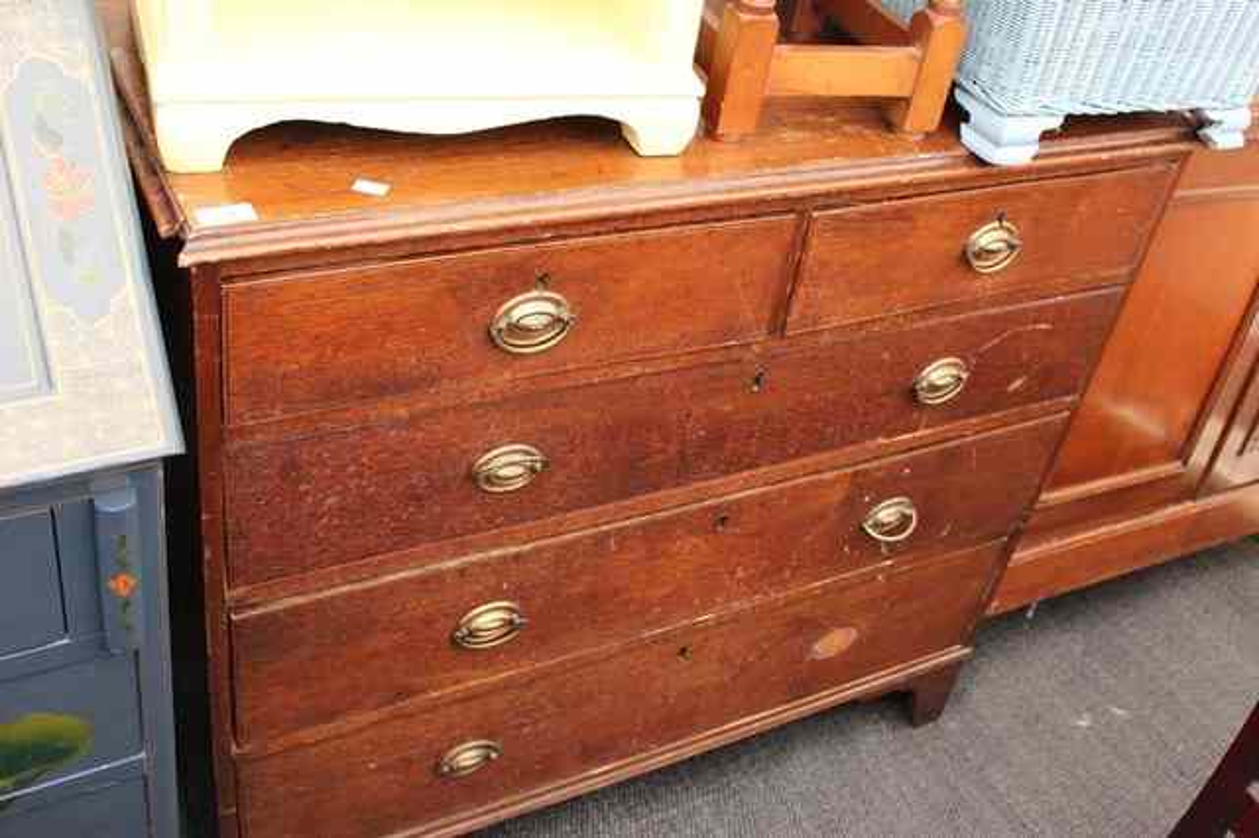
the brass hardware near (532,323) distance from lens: 1.88m
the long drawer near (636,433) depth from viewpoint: 2.05m
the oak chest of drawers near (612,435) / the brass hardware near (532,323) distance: 0.20m
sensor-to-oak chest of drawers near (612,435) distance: 2.03m
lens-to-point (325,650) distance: 2.00m
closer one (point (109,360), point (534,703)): Point (109,360)
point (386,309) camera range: 1.80m
